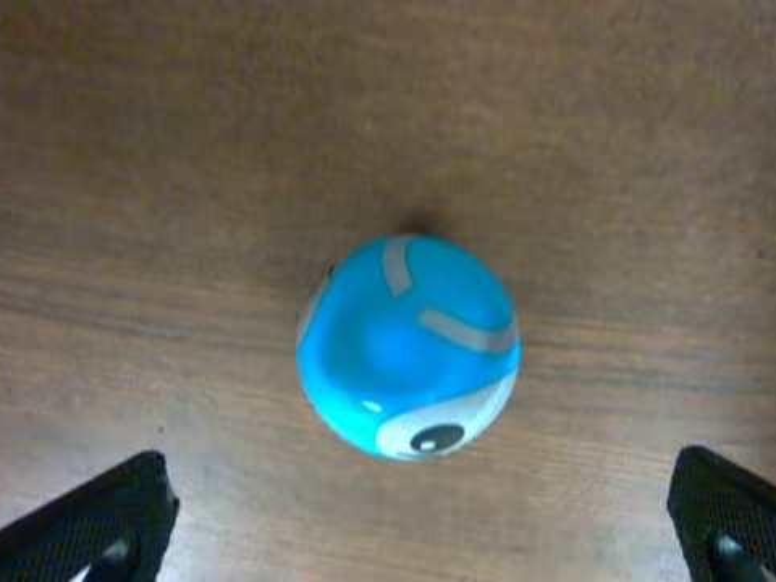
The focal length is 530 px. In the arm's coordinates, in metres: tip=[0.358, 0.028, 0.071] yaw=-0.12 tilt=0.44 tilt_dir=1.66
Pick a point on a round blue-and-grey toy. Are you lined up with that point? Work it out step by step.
Round blue-and-grey toy: at (409, 345)
Where the gripper would land: (433, 432)
Offset right in the image ≈ -0.005 m
Offset up in the image ≈ 0.022 m
Image right, in the arm's axes = (cos(yaw), sin(yaw)) = (cos(-0.12), sin(-0.12)) = (0.993, -0.120)
Image up, in the arm's axes = (-sin(yaw), cos(yaw)) = (0.120, 0.993)
Move = offset right × image right + offset up × image up = -0.005 × (0.993, -0.120) + 0.022 × (0.120, 0.993) = (-0.002, 0.022) m
Goal = tip + move = (0.358, 0.028) + (-0.002, 0.022) = (0.356, 0.050) m
Length of the move = √((-0.002)² + 0.022²) = 0.022 m
Lined up (within 0.02 m)? 0.022 ≥ 0.02, so no
